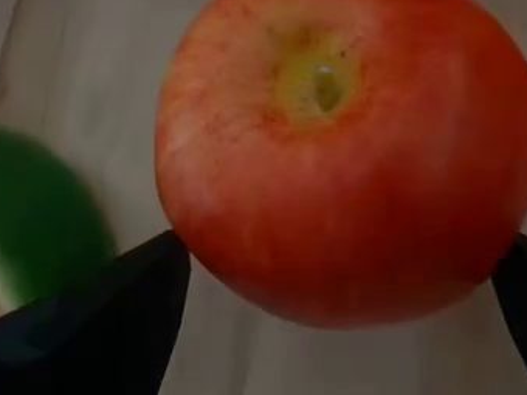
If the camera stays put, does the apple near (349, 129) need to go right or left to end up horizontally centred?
Left
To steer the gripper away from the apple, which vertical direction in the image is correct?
Down
